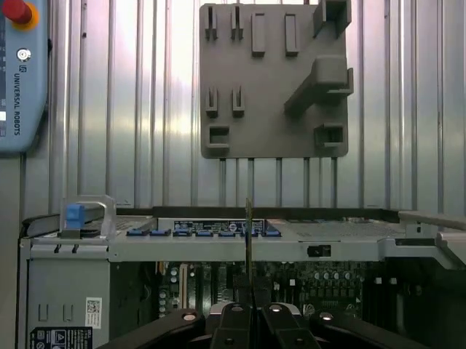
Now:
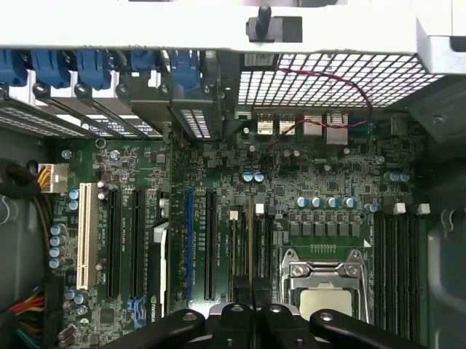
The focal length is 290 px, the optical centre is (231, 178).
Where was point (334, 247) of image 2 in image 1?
[337, 302]
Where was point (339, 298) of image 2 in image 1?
hidden
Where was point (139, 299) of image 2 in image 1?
hidden
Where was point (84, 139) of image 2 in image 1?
hidden
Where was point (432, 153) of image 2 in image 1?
hidden
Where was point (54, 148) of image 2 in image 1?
hidden
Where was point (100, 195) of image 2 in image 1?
[191, 274]
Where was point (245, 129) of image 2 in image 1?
hidden
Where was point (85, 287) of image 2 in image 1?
hidden
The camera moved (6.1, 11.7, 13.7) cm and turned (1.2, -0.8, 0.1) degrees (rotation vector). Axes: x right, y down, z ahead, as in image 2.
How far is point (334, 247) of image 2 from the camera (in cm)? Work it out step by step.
Match in image 1: (337, 302)
Lens distortion: small
Corrected for the turn = (337, 302) rotated by (-1.2, 0.8, -0.1) degrees = (343, 310)
Parallax in y = 310 - 247 = 63 px
Pixels from centre = 310 - 178 = 132 px
Depth = (focal length * move down - pixels from centre * move ahead) / parallax = (290 * 11.7 - 132 * 13.7) / 63 = (3393 - 1808.4) / 63 = 1584.6 / 63 = 25.2 cm
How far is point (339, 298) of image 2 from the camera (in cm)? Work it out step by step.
Match in image 1: hidden, so can't triangulate
Estimated depth: about 23.7 cm
